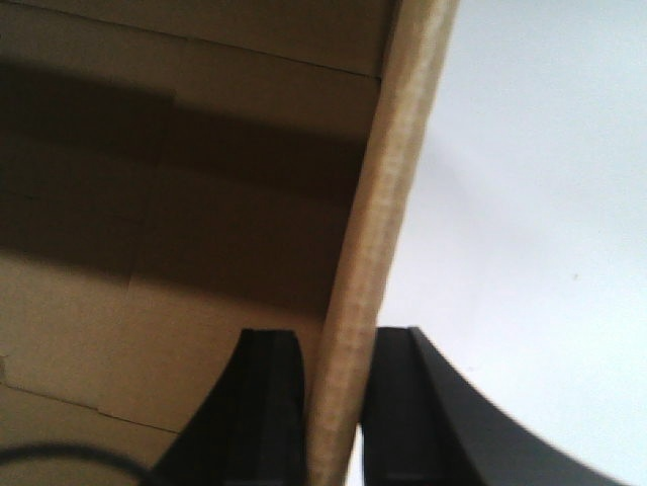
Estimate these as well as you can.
Between the point at (389, 434) and the point at (449, 274), the one lying at greater depth is the point at (449, 274).
Between the point at (106, 356) and the point at (111, 472), the greater distance from the camera belongs to the point at (106, 356).
As the crow flies, the point at (291, 318) to the point at (449, 274) is 4.5 in.
The distance from the camera to the point at (295, 204) is 13.1 in.
Measured from the camera, the point at (291, 318) is 12.6 in away.
The point at (44, 203) sits 13.6 in from the camera.
The Euclidean distance from the point at (295, 204) to the point at (389, 434) measures 10.2 in.
A straight line from the point at (111, 472) to the point at (106, 356) would be 2.8 in long.
